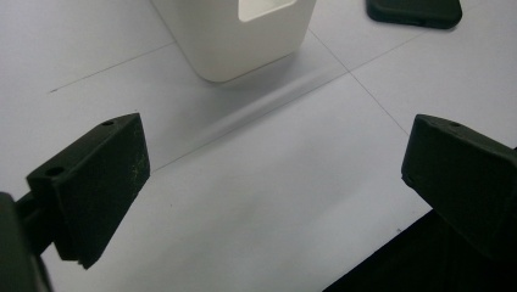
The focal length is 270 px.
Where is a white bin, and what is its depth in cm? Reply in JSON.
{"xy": [234, 33], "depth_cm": 15.0}
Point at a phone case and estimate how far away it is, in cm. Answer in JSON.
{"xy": [429, 13], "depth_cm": 22.0}
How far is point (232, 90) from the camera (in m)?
0.192
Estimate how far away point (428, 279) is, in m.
0.143
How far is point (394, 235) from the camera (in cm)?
15.3
